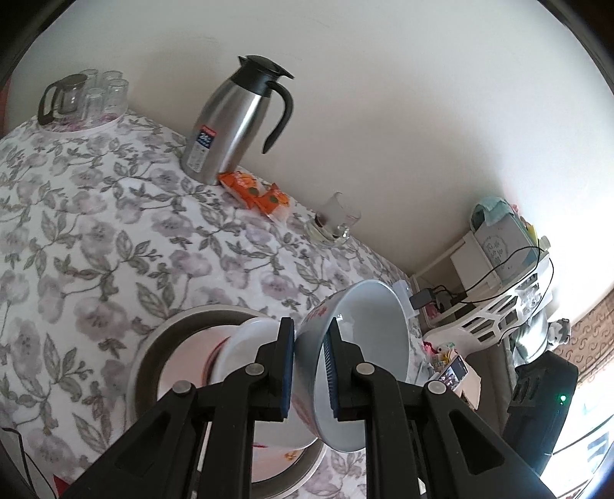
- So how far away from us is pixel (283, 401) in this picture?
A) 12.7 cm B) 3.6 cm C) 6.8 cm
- C) 6.8 cm
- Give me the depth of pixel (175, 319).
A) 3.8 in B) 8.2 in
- B) 8.2 in
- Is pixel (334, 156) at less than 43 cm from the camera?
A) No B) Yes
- A) No
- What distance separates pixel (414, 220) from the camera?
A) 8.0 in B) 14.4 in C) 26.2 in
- C) 26.2 in
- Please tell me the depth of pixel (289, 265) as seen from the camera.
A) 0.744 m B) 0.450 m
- B) 0.450 m
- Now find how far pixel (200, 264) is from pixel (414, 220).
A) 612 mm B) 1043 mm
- A) 612 mm
